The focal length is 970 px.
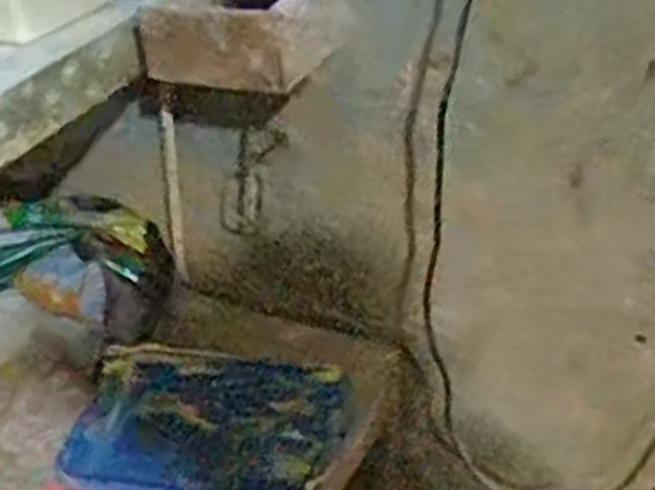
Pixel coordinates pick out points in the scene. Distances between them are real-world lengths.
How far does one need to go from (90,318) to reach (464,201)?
39.1cm

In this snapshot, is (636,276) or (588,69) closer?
(588,69)

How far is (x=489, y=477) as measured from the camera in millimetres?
1025

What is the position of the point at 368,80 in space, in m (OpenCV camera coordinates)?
(0.036, -0.145, 0.852)

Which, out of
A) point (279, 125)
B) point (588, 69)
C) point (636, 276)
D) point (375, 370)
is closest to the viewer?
point (588, 69)

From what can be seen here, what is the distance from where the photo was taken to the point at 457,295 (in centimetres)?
93.2

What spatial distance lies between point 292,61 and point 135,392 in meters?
0.361

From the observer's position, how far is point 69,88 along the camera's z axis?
778mm

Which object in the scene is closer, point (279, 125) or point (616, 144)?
point (616, 144)

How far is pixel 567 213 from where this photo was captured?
2.705ft

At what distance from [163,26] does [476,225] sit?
12.74 inches

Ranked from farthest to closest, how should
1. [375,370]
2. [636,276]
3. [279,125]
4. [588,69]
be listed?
[375,370]
[279,125]
[636,276]
[588,69]

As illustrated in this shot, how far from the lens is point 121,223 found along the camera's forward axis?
39.89 inches

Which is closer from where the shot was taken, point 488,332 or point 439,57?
point 439,57

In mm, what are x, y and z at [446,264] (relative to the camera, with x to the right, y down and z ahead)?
(112, 19, 913)

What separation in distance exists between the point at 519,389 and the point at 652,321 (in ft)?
0.523

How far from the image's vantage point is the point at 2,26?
2.666 feet

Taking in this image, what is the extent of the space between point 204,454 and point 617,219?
40.6 centimetres

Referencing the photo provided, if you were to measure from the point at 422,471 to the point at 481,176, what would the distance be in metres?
0.370

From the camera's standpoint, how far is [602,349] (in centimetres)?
90.4

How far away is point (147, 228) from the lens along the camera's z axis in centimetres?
102.4

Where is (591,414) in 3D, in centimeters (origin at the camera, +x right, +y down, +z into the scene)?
(25.6, 16.5, 95.0)

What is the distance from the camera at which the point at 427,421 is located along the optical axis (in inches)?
40.38
